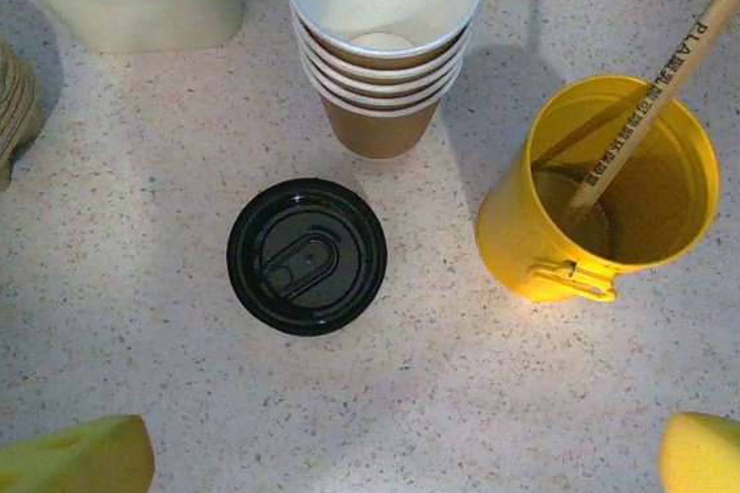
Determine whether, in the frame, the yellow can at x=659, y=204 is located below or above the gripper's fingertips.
above
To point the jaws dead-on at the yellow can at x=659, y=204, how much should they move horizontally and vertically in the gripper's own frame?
14.2 cm to the right, 3.0 cm down
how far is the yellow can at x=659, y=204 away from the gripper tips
24.4 cm
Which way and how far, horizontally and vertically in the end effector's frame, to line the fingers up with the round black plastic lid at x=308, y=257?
5.5 cm to the left, 6.7 cm down
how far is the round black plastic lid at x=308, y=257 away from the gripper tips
22.3 cm
